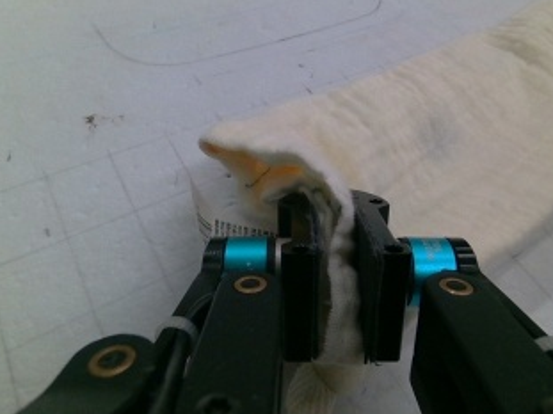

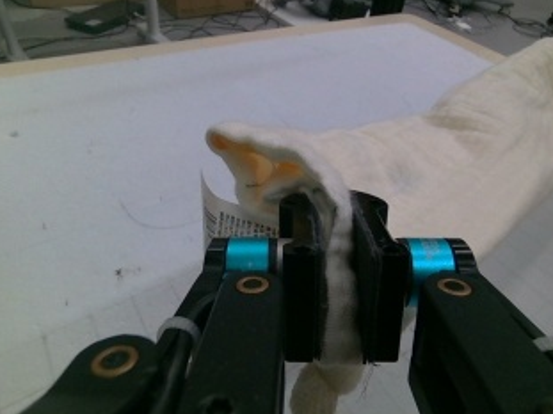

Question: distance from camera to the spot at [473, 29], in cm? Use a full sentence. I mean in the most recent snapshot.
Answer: Judging by eye, the spot at [473, 29] is 264.2 centimetres from the camera.

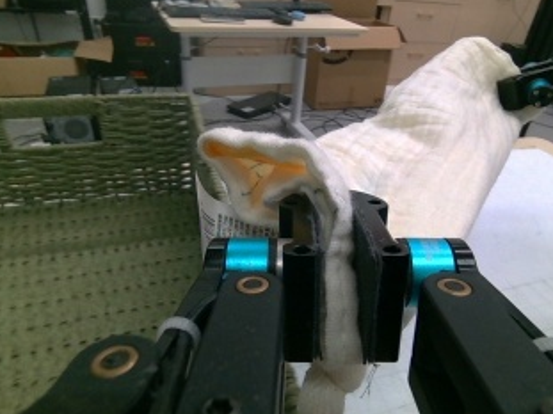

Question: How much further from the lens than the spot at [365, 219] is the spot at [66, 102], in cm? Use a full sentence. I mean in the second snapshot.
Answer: Behind the spot at [365, 219], at a greater camera distance, sits the spot at [66, 102], by 22.9 centimetres.

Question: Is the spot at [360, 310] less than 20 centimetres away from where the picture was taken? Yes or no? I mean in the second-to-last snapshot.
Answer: yes

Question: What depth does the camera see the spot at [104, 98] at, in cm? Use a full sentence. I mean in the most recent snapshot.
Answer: The distance between the camera and the spot at [104, 98] comes out to 37.3 centimetres.

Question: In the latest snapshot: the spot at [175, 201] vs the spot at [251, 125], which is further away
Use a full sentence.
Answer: Of the spot at [175, 201] and the spot at [251, 125], the more remote from the camera is the spot at [251, 125].

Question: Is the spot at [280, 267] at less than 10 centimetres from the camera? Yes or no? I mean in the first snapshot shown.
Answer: yes

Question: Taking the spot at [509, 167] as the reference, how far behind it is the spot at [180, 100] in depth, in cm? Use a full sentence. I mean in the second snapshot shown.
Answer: Measured from the camera, the spot at [180, 100] sits behind the spot at [509, 167] by 15.6 centimetres.

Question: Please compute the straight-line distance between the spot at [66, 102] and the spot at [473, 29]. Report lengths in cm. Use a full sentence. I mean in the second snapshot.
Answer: Taking depth into account, the spot at [66, 102] and the spot at [473, 29] are 303.1 centimetres apart.

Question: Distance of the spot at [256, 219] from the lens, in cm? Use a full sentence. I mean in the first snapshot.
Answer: The depth of the spot at [256, 219] is 9.9 centimetres.

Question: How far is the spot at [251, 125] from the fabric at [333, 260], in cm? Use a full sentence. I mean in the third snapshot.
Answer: The direct distance between the spot at [251, 125] and the fabric at [333, 260] works out to 223.0 centimetres.

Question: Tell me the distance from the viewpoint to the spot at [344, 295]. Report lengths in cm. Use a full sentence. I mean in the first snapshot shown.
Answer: In camera coordinates, the spot at [344, 295] has a depth of 8.7 centimetres.

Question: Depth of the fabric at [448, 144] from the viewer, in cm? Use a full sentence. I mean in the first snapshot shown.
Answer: The z-distance from the camera to the fabric at [448, 144] is 12.5 centimetres.

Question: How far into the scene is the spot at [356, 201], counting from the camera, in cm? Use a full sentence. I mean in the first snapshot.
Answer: The spot at [356, 201] lies at roughly 9.5 centimetres from the camera.

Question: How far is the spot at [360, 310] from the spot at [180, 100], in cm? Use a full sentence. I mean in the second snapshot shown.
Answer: The vector from the spot at [360, 310] to the spot at [180, 100] has a length of 29.4 centimetres.

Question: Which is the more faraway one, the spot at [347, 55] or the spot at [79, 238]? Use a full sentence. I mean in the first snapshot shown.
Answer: From the camera's viewpoint, the farther of the spot at [347, 55] and the spot at [79, 238] is the spot at [347, 55].

